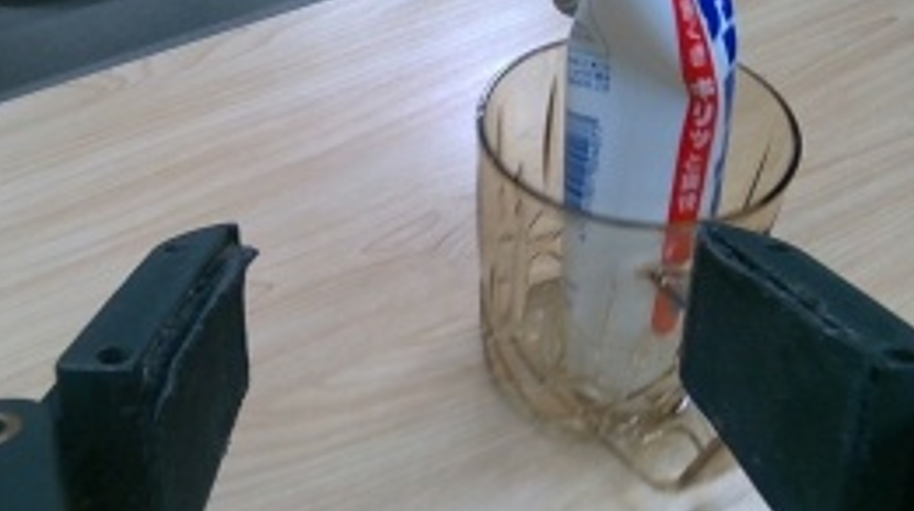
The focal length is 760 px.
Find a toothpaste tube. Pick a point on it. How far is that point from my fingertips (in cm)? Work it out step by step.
Where the fingertips would meet: at (450, 285), depth ≈ 11.4 cm
Toothpaste tube: at (649, 47), depth ≈ 16.4 cm
Ahead = object depth − fingertip depth = 16.4 − 11.4 = 5.0 cm
Right of the fingertips ≈ 4.8 cm
Down from the fingertips ≈ -4.8 cm
Total distance = √(ahead² + right² + down²) = √(5.0² + 4.8² + (-4.8)²) = 8.4 cm
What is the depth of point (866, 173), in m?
0.310
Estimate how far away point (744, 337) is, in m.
0.088
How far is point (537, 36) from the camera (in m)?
0.398
